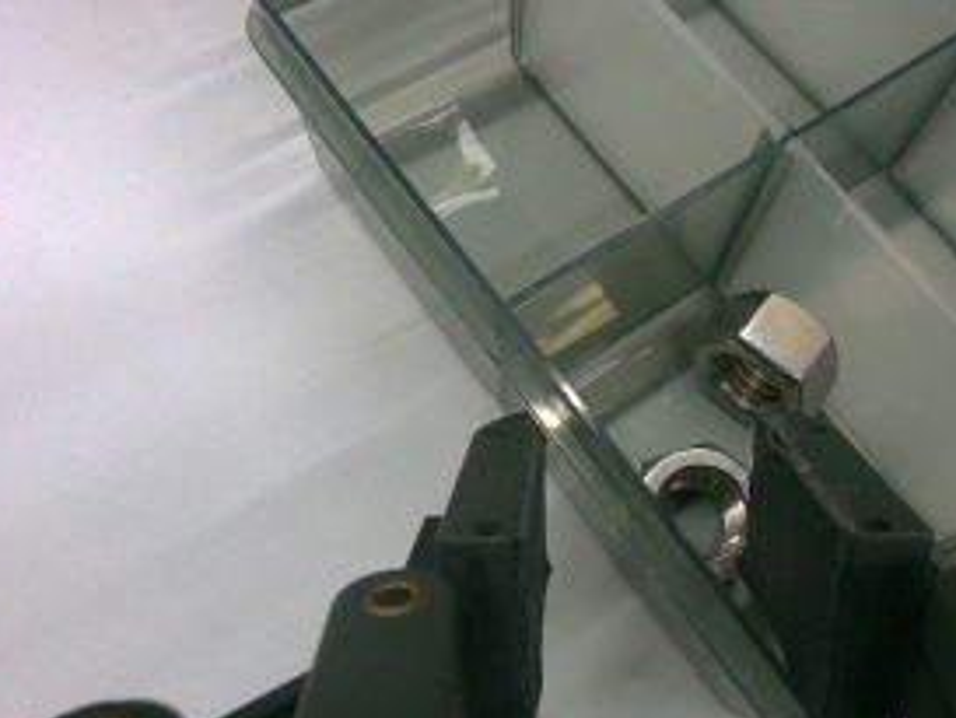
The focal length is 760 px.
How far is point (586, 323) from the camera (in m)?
0.12
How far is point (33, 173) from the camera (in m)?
0.14
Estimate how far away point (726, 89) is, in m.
0.11
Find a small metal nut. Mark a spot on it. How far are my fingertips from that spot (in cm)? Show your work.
Where the fingertips would meet: pixel (652, 471), depth ≈ 11.4 cm
Small metal nut: pixel (765, 348), depth ≈ 11.7 cm
Ahead = object depth − fingertip depth = 11.7 − 11.4 = 0.3 cm
Right of the fingertips ≈ 1.8 cm
Down from the fingertips ≈ -1.9 cm
Total distance = √(ahead² + right² + down²) = √(0.3² + 1.8² + (-1.9)²) = 2.6 cm
